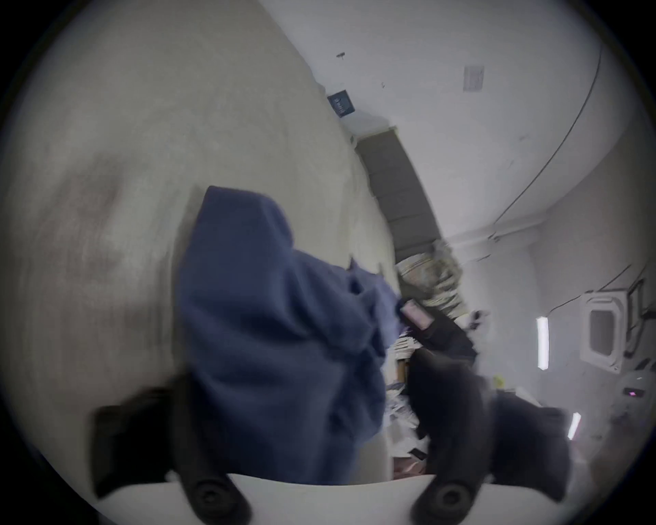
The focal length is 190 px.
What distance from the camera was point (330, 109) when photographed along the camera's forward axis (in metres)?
0.658

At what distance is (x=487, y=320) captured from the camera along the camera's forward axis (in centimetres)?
20.5

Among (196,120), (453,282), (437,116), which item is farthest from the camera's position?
(437,116)

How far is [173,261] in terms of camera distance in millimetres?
65

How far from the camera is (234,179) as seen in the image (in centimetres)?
11.1

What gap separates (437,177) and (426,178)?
0.125 metres

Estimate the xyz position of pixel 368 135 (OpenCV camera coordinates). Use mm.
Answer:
(265, -841, 1094)

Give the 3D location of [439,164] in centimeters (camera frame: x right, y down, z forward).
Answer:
(106.6, -94.4, 152.5)

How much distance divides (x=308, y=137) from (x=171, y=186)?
270 mm

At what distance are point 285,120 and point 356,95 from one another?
1.029m

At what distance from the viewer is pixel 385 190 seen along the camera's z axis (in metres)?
0.972

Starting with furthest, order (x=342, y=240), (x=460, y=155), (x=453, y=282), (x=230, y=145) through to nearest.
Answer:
(x=460, y=155) → (x=453, y=282) → (x=342, y=240) → (x=230, y=145)

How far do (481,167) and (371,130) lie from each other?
57.17 inches

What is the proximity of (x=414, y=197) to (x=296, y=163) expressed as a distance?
87.7cm

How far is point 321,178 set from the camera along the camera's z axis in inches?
11.32

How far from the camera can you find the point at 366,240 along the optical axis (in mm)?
508

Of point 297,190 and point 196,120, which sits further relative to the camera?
point 297,190

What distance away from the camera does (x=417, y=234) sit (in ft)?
2.844

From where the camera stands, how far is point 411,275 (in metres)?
0.814

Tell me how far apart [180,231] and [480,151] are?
2.231m

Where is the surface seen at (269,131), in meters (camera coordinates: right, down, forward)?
(-0.060, -0.133, 0.162)

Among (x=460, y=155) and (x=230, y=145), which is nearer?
(x=230, y=145)

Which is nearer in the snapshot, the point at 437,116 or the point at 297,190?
the point at 297,190
